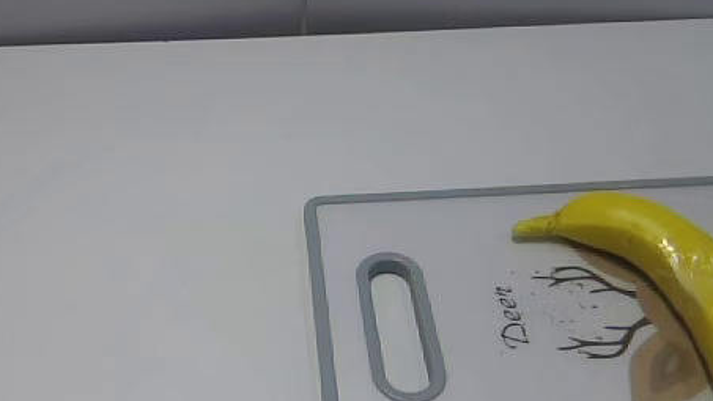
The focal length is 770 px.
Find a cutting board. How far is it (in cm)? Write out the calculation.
Position in the image: (543, 371)
Endpoints: (318, 356), (689, 340)
Size in pixels = √((689 − 318)² + (356 − 340)²) = 371 px
Real size ≈ 20.2 cm
Depth = focal length × real size / size in pixels = 770 × 20.2 / 371 = 41.9 cm
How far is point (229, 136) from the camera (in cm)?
57.5
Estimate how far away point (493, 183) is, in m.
0.527
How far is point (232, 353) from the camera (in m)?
0.437
